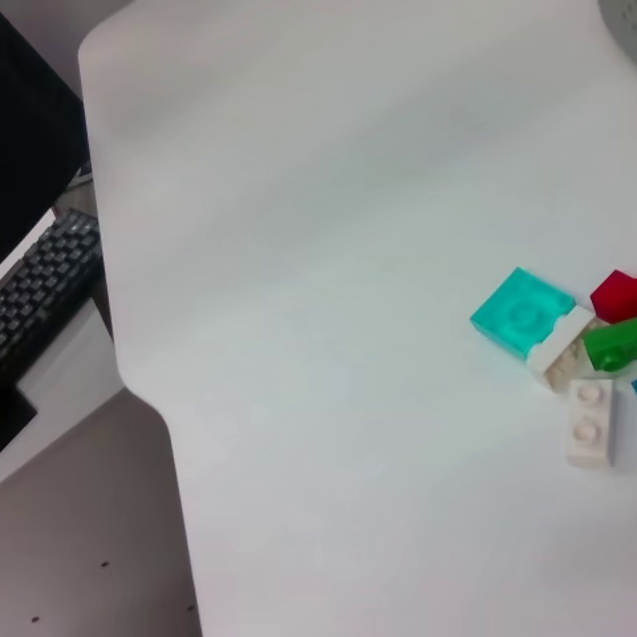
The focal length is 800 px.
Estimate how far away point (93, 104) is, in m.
0.63
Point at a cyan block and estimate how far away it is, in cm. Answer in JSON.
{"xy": [523, 312], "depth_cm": 33.5}
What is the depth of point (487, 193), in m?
0.40
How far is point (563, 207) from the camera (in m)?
0.37
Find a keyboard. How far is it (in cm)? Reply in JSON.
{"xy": [7, 320], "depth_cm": 83.8}
